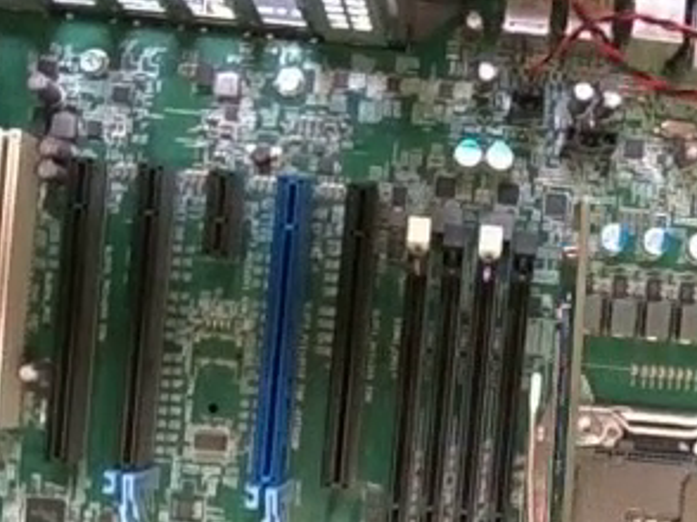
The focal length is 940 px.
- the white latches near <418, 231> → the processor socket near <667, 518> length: 11 centimetres.
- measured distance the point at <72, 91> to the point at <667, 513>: 22 centimetres.
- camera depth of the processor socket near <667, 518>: 27 centimetres.
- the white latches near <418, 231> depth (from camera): 26 centimetres.
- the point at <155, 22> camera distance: 30 centimetres.
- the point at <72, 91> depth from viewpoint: 30 centimetres.
